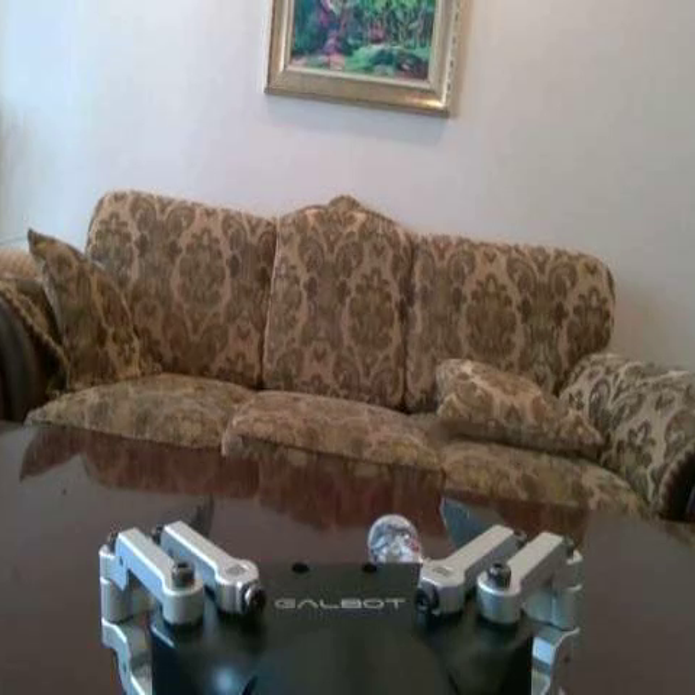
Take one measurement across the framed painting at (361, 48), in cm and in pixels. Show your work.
Actual span ≈ 78.8 cm
Opposite edges: (271, 40), (454, 58)
Apparent span = √((454 − 271)² + (58 − 40)²) = 184 px
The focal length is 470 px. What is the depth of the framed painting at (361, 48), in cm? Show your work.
Depth = focal length × actual span ÷ apparent span = 470 × 78.8 ÷ 184 = 201.3 cm
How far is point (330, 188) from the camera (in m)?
2.089
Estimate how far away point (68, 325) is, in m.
1.381
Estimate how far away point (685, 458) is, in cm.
113.4
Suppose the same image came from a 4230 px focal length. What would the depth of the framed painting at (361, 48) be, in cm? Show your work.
Depth = focal length × actual span ÷ apparent span = 4230 × 78.8 ÷ 184 = 1811.5 cm
